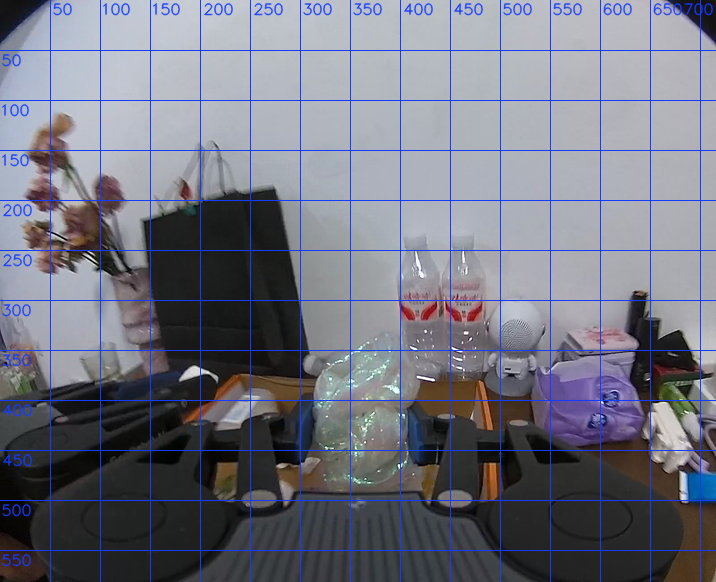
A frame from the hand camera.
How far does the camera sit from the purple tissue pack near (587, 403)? 31 cm.
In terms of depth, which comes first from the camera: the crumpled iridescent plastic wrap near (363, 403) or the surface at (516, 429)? The surface at (516, 429).
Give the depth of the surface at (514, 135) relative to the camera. 38 cm.
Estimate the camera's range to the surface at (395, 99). 41 cm.
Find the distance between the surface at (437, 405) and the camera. 39 cm.
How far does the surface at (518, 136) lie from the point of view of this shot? 38 cm.
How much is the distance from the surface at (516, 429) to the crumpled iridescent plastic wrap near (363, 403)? 5 cm.
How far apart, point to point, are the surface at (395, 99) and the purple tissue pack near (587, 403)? 48 cm.
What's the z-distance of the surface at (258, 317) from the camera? 46 cm.
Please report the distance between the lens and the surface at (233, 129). 49 cm.
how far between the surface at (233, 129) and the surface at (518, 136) 47 cm.
